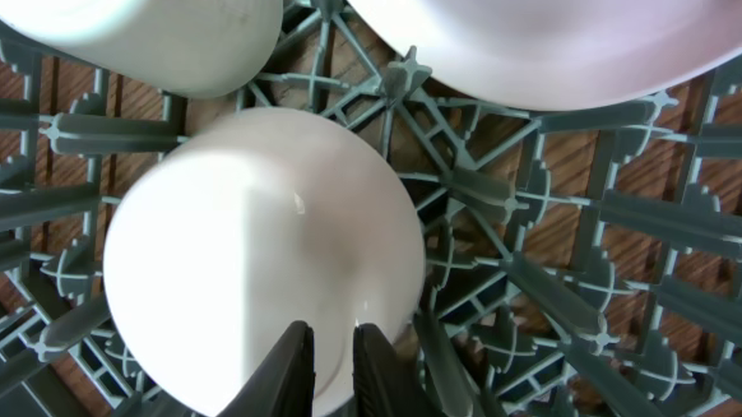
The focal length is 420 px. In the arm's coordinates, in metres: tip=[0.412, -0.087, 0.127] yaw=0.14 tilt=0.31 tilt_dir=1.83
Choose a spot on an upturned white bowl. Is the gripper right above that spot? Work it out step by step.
Upturned white bowl: pixel (259, 245)
Spot straight below the gripper: (341, 233)
Error right in the image ≈ -0.020 m
Error up in the image ≈ 0.019 m (measured in the arm's xy plane; from this camera angle, the point appears below the landing spot)
Image right, in the arm's axes = (cos(yaw), sin(yaw)) = (cos(0.14), sin(0.14)) = (0.990, 0.140)
Image up, in the arm's axes = (-sin(yaw), cos(yaw)) = (-0.140, 0.990)
Move = error right × image right + error up × image up = -0.020 × (0.990, 0.140) + 0.019 × (-0.140, 0.990) = (-0.022, 0.016) m
Target = tip + move = (0.412, -0.087) + (-0.022, 0.016) = (0.390, -0.071) m
Length of the move = √((-0.022)² + 0.016²) = 0.027 m
Lined up (within 0.02 m)? 0.027 ≥ 0.02, so no
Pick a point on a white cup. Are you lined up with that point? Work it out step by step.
White cup: pixel (119, 17)
Spot straight below the gripper: (341, 233)
Error right in the image ≈ -0.054 m
Error up in the image ≈ 0.076 m
Image right, in the arm's axes = (cos(yaw), sin(yaw)) = (cos(0.14), sin(0.14)) = (0.990, 0.140)
Image up, in the arm's axes = (-sin(yaw), cos(yaw)) = (-0.140, 0.990)
Move = error right × image right + error up × image up = -0.054 × (0.990, 0.140) + 0.076 × (-0.140, 0.990) = (-0.064, 0.068) m
Target = tip + move = (0.412, -0.087) + (-0.064, 0.068) = (0.348, -0.019) m
Length of the move = √((-0.064)² + 0.068²) = 0.093 m
Lined up (within 0.02 m)? 0.093 ≥ 0.02, so no
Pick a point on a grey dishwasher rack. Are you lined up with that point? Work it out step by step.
Grey dishwasher rack: pixel (641, 285)
Spot straight below the gripper: (341, 233)
Error right in the image ≈ 0.152 m
Error up in the image ≈ -0.023 m
Image right, in the arm's axes = (cos(yaw), sin(yaw)) = (cos(0.14), sin(0.14)) = (0.990, 0.140)
Image up, in the arm's axes = (-sin(yaw), cos(yaw)) = (-0.140, 0.990)
Move = error right × image right + error up × image up = 0.152 × (0.990, 0.140) + (-0.023) × (-0.140, 0.990) = (0.154, -0.001) m
Target = tip + move = (0.412, -0.087) + (0.154, -0.001) = (0.566, -0.088) m
Length of the move = √(0.154² + (-0.001)²) = 0.154 m
Lined up (within 0.02 m)? 0.154 ≥ 0.02, so no
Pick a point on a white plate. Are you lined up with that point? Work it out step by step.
White plate: pixel (527, 29)
Spot straight below the gripper: (341, 233)
Error right in the image ≈ 0.085 m
Error up in the image ≈ 0.098 m
Image right, in the arm's axes = (cos(yaw), sin(yaw)) = (cos(0.14), sin(0.14)) = (0.990, 0.140)
Image up, in the arm's axes = (-sin(yaw), cos(yaw)) = (-0.140, 0.990)
Move = error right × image right + error up × image up = 0.085 × (0.990, 0.140) + 0.098 × (-0.140, 0.990) = (0.070, 0.109) m
Target = tip + move = (0.412, -0.087) + (0.070, 0.109) = (0.482, 0.022) m
Length of the move = √(0.070² + 0.109²) = 0.130 m
Lined up (within 0.02 m)? 0.130 ≥ 0.02, so no
